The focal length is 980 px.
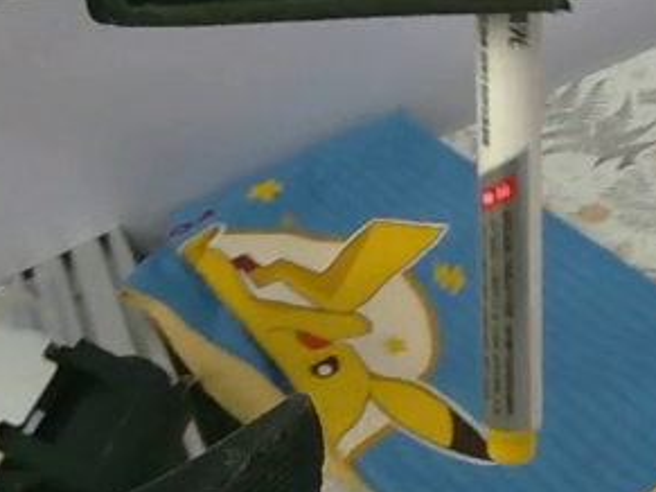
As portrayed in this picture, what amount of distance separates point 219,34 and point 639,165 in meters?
0.322

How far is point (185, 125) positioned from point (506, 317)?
642mm

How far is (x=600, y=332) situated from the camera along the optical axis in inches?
23.18

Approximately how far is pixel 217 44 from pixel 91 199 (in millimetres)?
154

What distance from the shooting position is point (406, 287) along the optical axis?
2.194ft

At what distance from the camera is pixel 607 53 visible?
868 mm

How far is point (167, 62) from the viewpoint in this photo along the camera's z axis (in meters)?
0.746

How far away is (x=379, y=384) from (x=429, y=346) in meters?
0.045

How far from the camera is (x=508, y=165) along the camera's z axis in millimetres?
149

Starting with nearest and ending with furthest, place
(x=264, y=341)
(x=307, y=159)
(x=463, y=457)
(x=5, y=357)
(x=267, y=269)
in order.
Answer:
(x=5, y=357), (x=463, y=457), (x=264, y=341), (x=267, y=269), (x=307, y=159)

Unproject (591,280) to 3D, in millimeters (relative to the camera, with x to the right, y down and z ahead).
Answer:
(174, 23, 628)

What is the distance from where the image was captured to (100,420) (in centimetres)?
47.5

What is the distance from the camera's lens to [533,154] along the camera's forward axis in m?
0.149

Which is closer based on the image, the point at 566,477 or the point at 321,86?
the point at 566,477

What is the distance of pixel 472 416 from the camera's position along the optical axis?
56.6cm

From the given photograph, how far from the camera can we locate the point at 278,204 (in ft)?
2.503

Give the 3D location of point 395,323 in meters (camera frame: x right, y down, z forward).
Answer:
(0.046, 0.051, 0.646)

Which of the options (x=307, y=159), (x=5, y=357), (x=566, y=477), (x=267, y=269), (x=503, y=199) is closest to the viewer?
(x=503, y=199)

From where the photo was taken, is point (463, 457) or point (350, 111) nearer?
point (463, 457)

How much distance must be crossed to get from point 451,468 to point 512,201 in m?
0.416

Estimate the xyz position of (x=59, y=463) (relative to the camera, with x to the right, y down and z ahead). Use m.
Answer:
(-0.115, 0.096, 0.458)

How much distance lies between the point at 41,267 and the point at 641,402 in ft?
1.567

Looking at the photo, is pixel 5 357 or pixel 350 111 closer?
pixel 5 357
